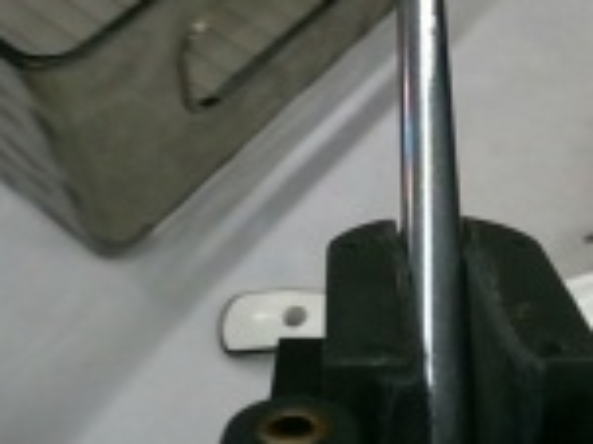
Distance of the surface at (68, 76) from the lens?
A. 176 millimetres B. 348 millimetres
A

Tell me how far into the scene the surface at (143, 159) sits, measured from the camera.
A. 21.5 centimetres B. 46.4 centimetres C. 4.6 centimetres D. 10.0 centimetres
A

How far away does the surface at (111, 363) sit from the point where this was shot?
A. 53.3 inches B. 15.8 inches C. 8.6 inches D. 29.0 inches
C

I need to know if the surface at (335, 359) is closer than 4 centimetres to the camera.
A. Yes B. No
B

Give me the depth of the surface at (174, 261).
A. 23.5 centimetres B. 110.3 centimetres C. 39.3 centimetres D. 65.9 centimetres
A

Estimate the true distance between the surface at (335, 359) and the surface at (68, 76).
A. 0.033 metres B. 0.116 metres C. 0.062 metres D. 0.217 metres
B

